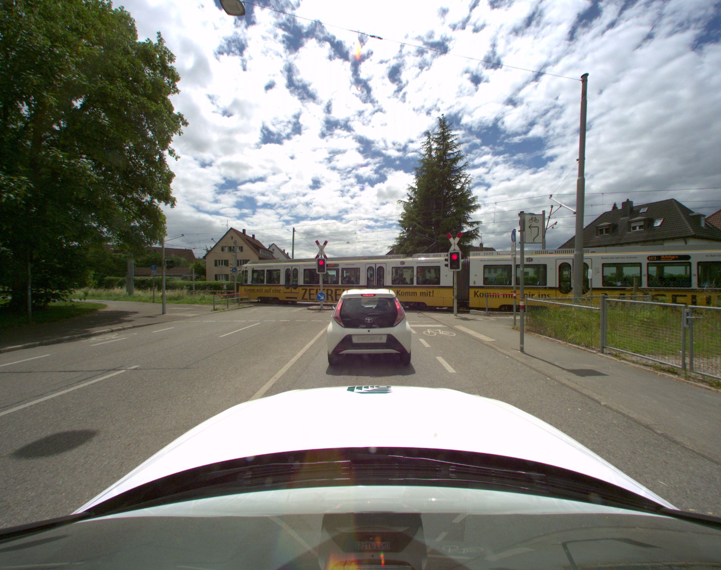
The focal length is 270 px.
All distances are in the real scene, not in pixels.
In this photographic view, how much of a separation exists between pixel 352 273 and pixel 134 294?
20086 mm

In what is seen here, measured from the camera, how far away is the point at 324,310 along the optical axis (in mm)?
16688

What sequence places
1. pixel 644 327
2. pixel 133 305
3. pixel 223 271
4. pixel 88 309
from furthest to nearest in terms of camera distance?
pixel 223 271, pixel 133 305, pixel 88 309, pixel 644 327

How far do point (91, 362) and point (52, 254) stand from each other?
37.6ft

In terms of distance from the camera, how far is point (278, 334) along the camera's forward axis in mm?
8560

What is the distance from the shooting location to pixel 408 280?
58.1ft

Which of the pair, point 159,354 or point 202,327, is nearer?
point 159,354

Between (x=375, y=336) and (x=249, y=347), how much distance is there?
3611mm

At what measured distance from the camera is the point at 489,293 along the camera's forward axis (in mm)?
13188

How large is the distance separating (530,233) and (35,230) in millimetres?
14490

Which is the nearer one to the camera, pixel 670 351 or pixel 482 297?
pixel 670 351

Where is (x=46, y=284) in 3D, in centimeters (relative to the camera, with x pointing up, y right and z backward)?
(-5, -1559, -1320)

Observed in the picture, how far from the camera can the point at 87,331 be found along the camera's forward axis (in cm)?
901

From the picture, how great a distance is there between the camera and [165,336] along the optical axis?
8.48 meters

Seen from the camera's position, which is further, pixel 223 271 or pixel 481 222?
pixel 223 271

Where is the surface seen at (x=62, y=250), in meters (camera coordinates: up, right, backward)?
(1.64, -15.29, -13.59)

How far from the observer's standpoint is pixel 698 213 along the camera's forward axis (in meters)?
28.3

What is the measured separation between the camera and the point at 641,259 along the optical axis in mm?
13167

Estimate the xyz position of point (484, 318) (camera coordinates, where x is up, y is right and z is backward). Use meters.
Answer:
(-1.55, 5.39, -12.18)

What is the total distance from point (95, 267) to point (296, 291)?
11.5 meters

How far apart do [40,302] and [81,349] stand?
30.9ft

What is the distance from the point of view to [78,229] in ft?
30.4

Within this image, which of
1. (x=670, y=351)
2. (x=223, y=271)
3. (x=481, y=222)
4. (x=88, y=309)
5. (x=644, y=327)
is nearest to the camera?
(x=670, y=351)
